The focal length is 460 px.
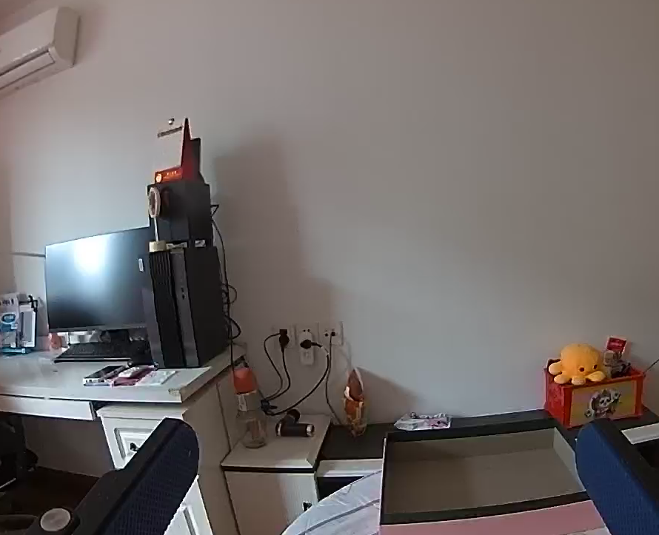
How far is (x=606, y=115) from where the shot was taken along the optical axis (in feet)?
4.747

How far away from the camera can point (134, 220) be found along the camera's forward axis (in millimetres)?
1737

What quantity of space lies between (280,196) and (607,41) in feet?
4.768

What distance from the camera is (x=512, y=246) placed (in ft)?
4.995

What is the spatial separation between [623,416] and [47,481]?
2616 mm

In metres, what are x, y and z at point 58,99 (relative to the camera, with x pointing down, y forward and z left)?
(-0.804, 1.797, 1.315)

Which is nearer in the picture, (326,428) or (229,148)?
(326,428)

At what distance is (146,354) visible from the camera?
1500mm

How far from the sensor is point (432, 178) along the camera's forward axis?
5.111ft

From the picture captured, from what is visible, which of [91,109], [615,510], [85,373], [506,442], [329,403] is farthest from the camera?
[91,109]

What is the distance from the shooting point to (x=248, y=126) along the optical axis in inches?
65.06

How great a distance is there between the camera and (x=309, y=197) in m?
1.623

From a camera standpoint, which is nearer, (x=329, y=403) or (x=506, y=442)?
(x=506, y=442)

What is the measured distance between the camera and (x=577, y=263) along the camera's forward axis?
1487mm

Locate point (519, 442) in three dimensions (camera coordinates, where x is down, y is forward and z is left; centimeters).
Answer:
(28.2, 64.7, -30.0)

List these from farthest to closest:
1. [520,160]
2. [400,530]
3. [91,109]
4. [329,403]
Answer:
[91,109], [329,403], [520,160], [400,530]

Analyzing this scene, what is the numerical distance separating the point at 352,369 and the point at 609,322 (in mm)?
981

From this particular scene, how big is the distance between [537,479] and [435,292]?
1040mm

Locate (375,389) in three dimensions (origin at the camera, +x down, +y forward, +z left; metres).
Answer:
(0.443, 1.611, -0.164)

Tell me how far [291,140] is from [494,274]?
2.888 ft

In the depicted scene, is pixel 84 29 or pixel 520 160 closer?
pixel 520 160

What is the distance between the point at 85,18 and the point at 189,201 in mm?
1319

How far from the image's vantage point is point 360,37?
1.581 m
